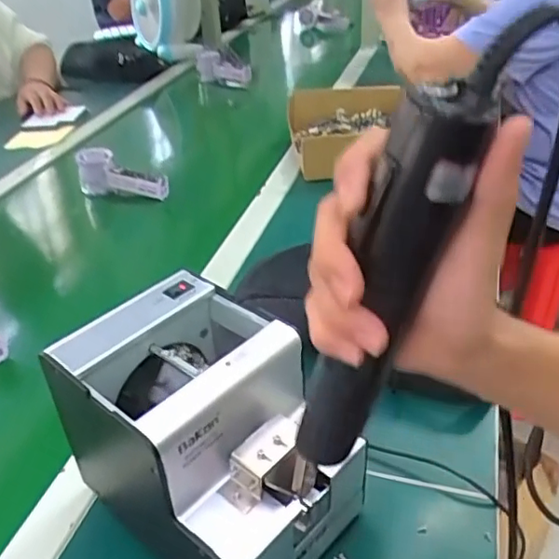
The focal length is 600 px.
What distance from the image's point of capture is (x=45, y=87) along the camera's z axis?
1415mm

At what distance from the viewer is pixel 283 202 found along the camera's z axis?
92.8 centimetres

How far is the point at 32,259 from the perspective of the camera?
1.728 meters

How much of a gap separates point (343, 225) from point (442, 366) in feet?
0.299

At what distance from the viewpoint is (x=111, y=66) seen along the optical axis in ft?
5.496

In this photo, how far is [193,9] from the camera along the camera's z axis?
5.649 ft

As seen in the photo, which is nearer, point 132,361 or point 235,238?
point 132,361

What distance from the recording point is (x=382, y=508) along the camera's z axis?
17.70 inches

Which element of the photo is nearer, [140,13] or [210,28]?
[140,13]

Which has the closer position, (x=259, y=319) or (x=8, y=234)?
(x=259, y=319)

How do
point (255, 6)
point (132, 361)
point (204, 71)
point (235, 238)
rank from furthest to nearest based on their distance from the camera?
point (255, 6)
point (204, 71)
point (235, 238)
point (132, 361)

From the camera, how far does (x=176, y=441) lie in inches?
13.35

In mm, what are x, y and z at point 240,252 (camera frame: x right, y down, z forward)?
(-67, -47, 1028)

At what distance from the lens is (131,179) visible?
0.937m

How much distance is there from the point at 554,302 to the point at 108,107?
4.578 feet

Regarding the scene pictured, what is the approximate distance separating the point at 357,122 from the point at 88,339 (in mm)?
759

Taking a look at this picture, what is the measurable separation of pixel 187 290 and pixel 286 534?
181 millimetres

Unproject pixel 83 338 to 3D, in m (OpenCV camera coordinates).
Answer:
(-0.129, 0.039, 0.393)

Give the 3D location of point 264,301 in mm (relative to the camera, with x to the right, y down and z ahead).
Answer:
(-16, 22, 607)

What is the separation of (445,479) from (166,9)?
1552mm

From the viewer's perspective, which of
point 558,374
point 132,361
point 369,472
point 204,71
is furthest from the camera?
point 204,71

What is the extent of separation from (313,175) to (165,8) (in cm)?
97.3

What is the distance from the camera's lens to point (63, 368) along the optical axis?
37.6cm
